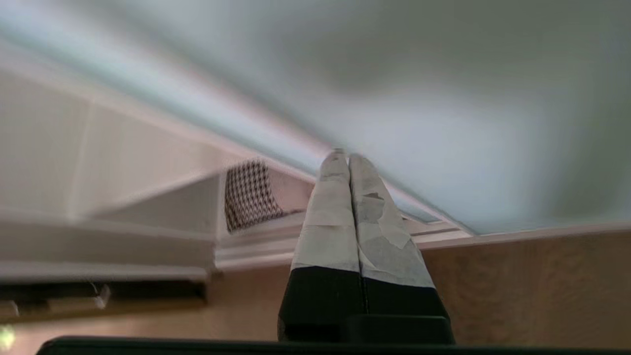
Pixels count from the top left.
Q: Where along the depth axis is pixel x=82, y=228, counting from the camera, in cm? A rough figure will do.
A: It's about 84 cm away.
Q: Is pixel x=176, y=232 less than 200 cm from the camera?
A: Yes.
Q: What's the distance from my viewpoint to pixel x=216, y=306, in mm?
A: 1176 mm from the camera.
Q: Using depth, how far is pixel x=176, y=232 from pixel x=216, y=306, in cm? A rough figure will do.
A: It's about 34 cm.
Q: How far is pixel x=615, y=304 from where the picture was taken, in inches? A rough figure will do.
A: Roughly 23 in from the viewpoint.
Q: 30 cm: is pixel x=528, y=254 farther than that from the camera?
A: Yes.
